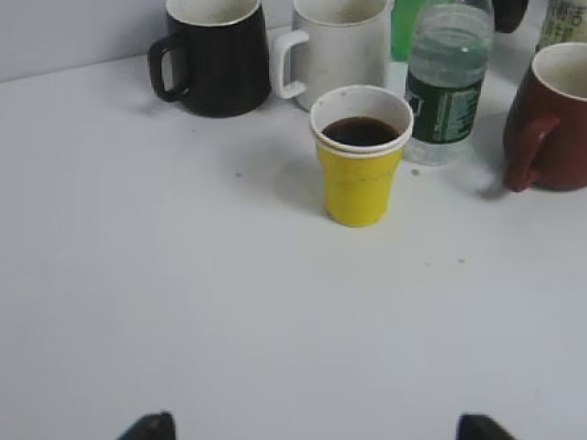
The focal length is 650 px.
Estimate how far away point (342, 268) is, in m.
0.466
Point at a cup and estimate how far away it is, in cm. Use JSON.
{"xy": [573, 113], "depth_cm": 46.1}
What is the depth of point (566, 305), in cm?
44.0
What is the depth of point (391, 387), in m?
0.400
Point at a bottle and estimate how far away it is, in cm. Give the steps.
Location: (452, 40)
Edges: (408, 69), (481, 82)
Size in pixels = √((481 - 408)² + (82 - 69)²) = 74 px
Physical size ≈ 5.5 cm
Distance from the camera = focal length · physical size / size in pixels = 650 · 5.5 / 74 = 48.3 cm
